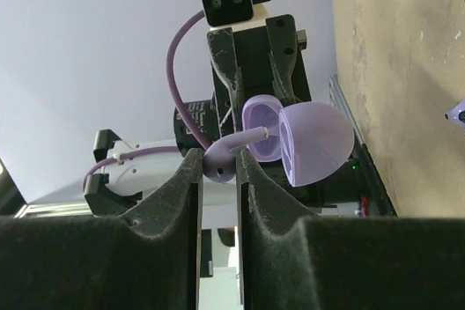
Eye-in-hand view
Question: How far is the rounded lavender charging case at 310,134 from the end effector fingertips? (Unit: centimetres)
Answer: 4.0

